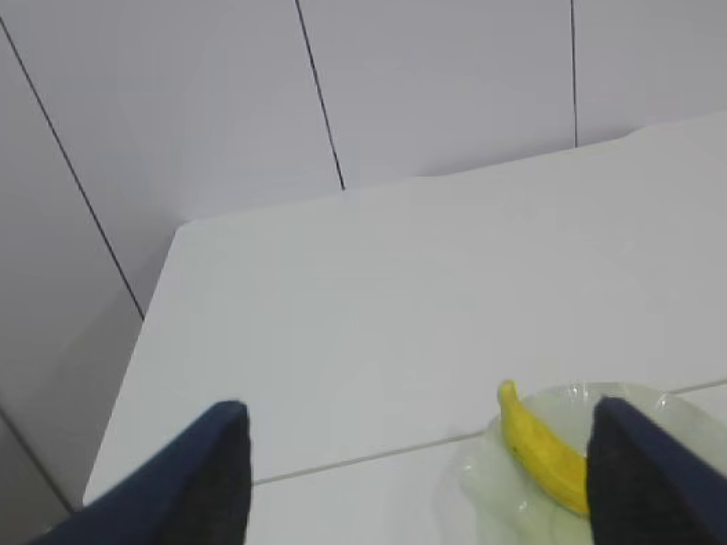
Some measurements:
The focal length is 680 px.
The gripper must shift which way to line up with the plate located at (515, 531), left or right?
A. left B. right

B. right

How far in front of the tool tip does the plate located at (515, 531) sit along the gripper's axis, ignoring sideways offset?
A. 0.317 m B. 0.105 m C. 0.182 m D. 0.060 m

A. 0.317 m

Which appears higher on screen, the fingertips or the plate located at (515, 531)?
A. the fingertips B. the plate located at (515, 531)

A. the fingertips

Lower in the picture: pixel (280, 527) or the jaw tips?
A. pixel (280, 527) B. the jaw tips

A. pixel (280, 527)

